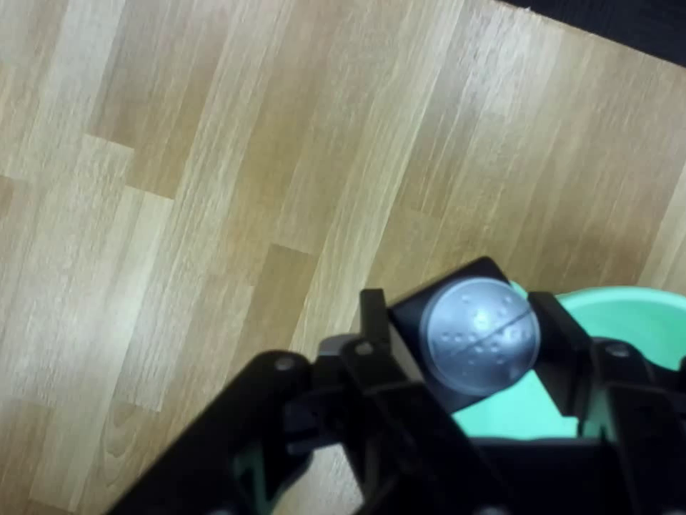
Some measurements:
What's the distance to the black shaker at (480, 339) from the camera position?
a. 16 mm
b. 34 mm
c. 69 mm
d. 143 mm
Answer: d
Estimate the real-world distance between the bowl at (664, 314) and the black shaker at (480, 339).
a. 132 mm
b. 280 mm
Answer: a
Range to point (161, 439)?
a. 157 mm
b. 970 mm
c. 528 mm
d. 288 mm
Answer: d
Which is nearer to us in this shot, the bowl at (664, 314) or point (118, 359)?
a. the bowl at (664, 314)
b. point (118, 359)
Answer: a
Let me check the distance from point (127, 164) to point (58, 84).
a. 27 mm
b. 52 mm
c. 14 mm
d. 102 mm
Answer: b
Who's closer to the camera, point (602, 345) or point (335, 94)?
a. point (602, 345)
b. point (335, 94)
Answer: a
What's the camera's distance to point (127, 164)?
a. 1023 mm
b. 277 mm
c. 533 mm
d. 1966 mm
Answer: b
